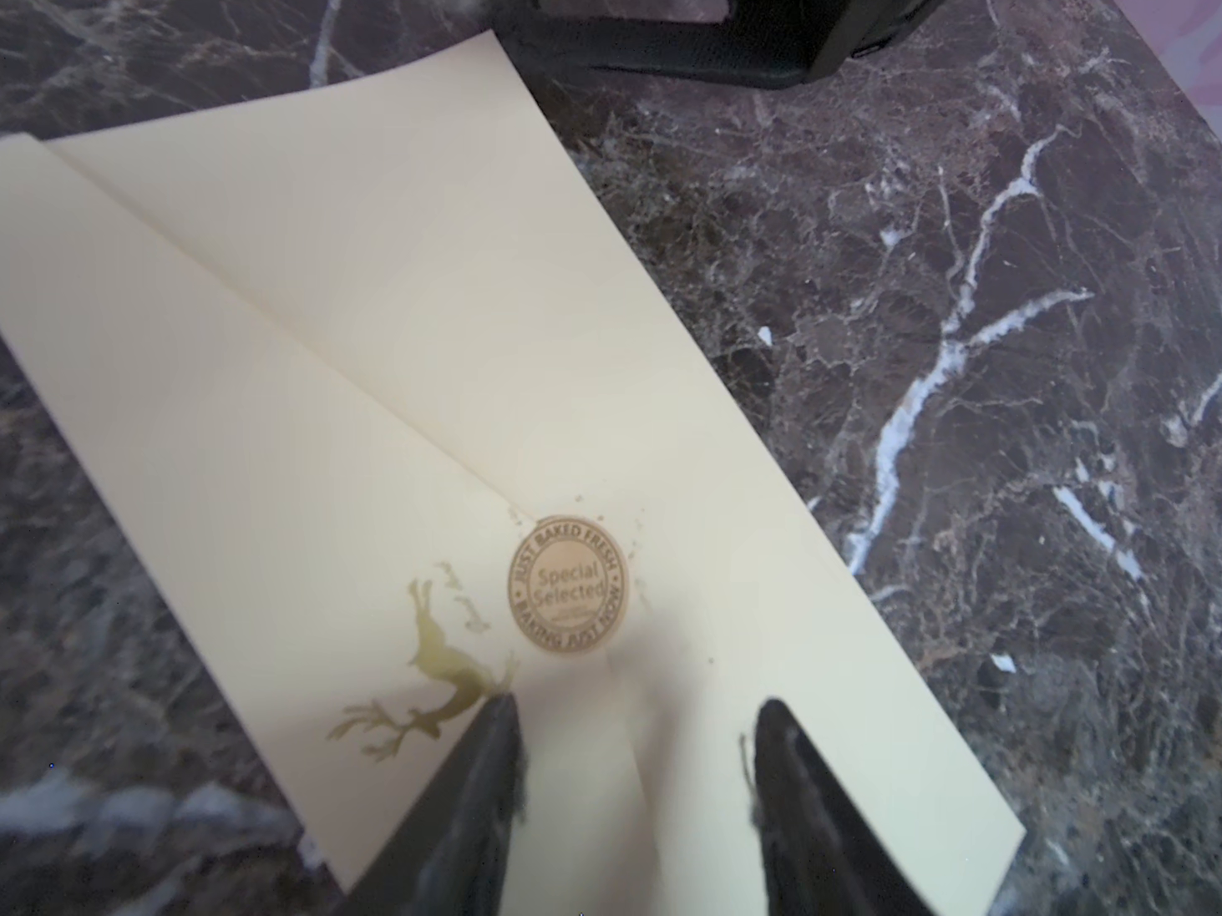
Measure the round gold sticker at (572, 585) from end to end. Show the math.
Actual size ≈ 2.1 cm
Edge pixels: (508, 585), (629, 585)
Apparent size = 629 - 508 = 121 px
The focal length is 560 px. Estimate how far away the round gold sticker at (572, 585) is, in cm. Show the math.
Depth = focal length × actual size / apparent size = 560 × 2.1 / 121 = 9.7 cm
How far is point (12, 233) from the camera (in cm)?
8.3
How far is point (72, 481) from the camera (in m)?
0.079
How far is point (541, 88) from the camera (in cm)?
12.8
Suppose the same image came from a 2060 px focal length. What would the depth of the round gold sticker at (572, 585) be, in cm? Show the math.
Depth = focal length × actual size / apparent size = 2060 × 2.1 / 121 = 35.8 cm
